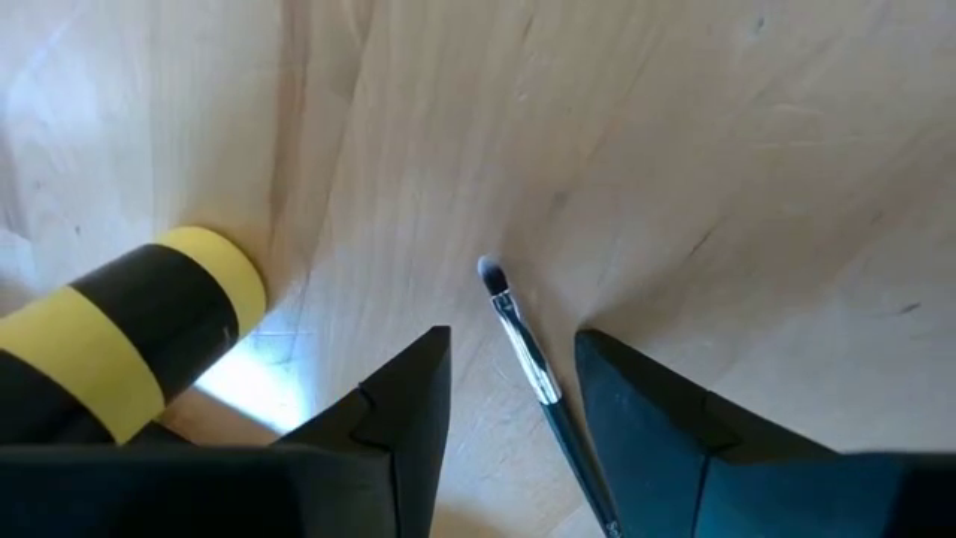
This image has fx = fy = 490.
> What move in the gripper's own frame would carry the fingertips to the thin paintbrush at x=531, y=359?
right: 0.2 centimetres, down: 0.4 centimetres, forward: 0.1 centimetres
